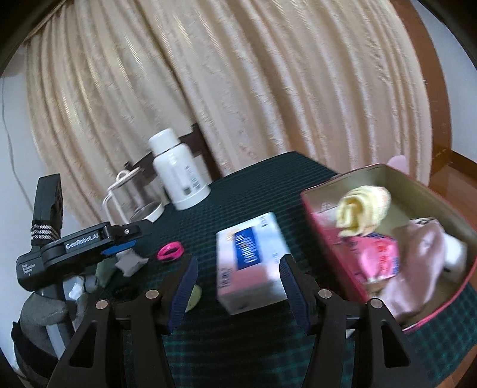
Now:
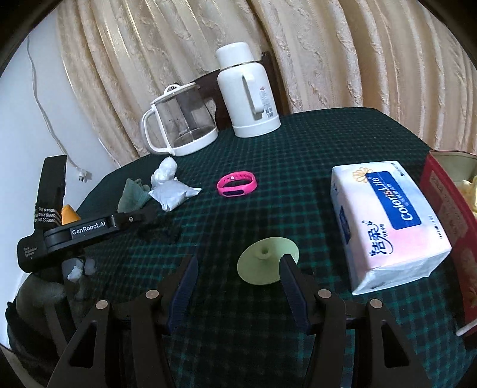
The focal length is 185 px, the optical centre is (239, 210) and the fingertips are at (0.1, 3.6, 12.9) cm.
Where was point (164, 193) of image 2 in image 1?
[125, 264]
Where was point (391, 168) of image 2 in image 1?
[257, 222]
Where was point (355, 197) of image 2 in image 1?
[221, 253]
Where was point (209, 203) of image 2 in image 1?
[154, 268]
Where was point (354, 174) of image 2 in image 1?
[226, 236]
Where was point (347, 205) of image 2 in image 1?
[217, 259]
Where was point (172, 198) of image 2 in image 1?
[130, 267]
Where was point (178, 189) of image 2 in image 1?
[134, 259]
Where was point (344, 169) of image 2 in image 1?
[222, 232]
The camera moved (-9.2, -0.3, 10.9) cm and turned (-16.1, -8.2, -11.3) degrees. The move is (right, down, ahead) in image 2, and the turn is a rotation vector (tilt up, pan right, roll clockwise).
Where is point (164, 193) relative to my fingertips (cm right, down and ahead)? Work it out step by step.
Match in image 1: (125, 264)
Lens distortion: too large to triangulate
Depth by eye ≈ 27.9 cm
Right of the camera ≈ -12.1 cm
Down from the camera ≈ -2.7 cm
Offset = (right, down, depth) - fingertips = (-12.1, -2.7, 27.9) - (0.1, 3.6, 12.9) = (-12.2, -6.3, 15.0) cm
Between the fingers? no
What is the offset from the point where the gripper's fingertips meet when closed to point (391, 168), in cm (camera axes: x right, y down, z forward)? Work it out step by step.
Match in image 1: (257, 222)
Lens distortion: too large to triangulate
Depth by eye ≈ 14.0 cm
Right of the camera ≈ 15.8 cm
Down from the camera ≈ -4.4 cm
Offset = (right, down, depth) - fingertips = (15.8, -4.4, 14.0) - (0.1, 3.6, 12.9) = (15.7, -8.0, 1.1) cm
Between the fingers? no
